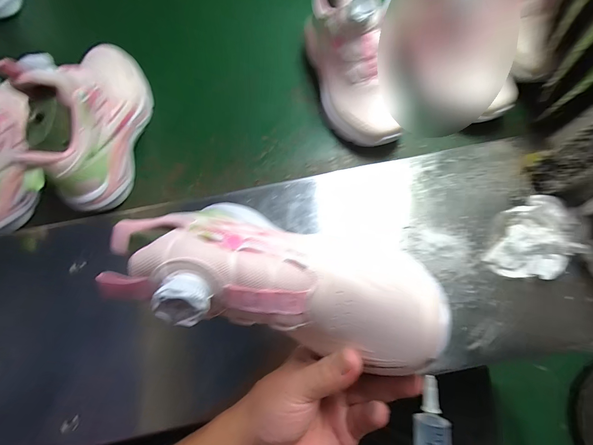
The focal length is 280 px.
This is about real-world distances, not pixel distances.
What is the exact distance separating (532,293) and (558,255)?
4.8cm

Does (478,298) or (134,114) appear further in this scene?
(134,114)

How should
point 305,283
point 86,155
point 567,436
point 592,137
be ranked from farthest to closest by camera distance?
point 567,436 > point 86,155 > point 592,137 > point 305,283

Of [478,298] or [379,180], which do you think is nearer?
[478,298]

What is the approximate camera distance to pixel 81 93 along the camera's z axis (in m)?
0.31

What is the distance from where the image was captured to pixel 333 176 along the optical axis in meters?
0.35

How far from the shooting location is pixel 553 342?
28.5cm

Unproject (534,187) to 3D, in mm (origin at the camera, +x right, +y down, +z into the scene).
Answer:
(272, -40, 327)

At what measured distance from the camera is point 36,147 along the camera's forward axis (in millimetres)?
282

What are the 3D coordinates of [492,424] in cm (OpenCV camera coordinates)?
(30.3, 31.3, 44.0)

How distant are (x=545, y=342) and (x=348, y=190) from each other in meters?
0.25

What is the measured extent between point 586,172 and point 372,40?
0.850ft

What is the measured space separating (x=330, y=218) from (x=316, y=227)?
0.02m

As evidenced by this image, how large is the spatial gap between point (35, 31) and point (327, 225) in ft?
2.03

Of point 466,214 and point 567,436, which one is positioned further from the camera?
point 567,436

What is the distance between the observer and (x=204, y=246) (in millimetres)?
173

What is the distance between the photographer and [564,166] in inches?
11.45

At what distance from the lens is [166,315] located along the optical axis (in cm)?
15.7

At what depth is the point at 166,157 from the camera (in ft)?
1.39

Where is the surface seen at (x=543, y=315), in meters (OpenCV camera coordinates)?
(0.253, 0.096, 0.291)

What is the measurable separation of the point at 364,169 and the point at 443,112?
0.13 metres

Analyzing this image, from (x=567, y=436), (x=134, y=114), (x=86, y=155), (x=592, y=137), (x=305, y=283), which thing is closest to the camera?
(x=305, y=283)

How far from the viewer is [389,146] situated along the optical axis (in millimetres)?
392
